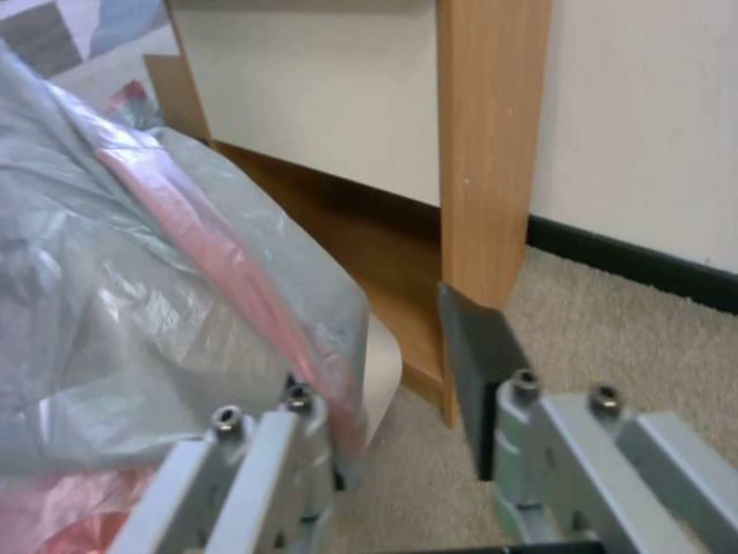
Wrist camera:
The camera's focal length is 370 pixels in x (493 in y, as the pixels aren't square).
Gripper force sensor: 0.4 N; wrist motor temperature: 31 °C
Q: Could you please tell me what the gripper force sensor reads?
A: The gripper force sensor reads 0.4 N.
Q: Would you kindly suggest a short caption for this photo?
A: An open gripper reaches toward a plastic bag beside wooden furniture.
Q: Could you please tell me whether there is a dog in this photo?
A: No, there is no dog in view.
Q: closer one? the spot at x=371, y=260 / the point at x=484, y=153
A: The point at x=484, y=153.
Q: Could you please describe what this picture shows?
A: A robotic gripper is held open near a translucent plastic bag with a red strip, beside a piece of wood-toned furniture on a beige carpet.
